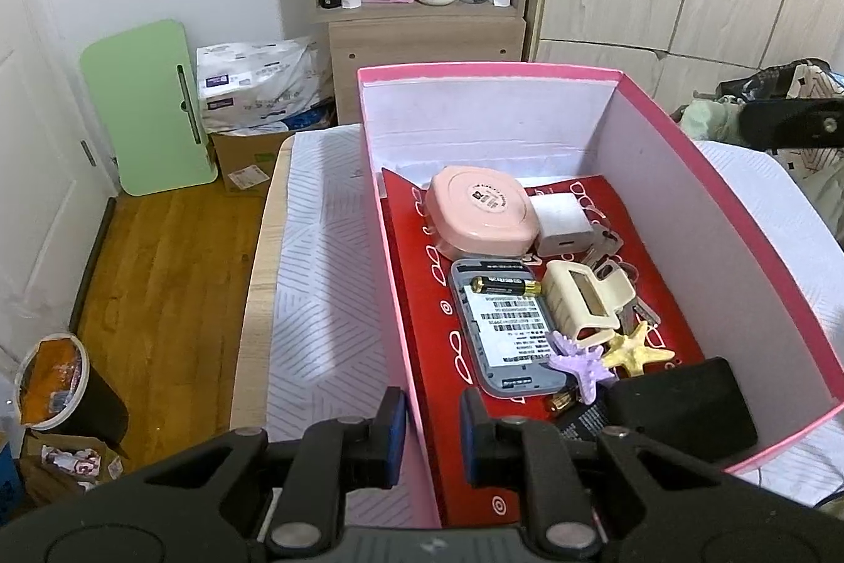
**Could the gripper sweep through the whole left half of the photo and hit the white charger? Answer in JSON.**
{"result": "no"}

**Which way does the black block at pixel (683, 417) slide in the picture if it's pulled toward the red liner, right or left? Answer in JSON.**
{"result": "left"}

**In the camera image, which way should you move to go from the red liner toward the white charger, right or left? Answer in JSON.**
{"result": "right"}

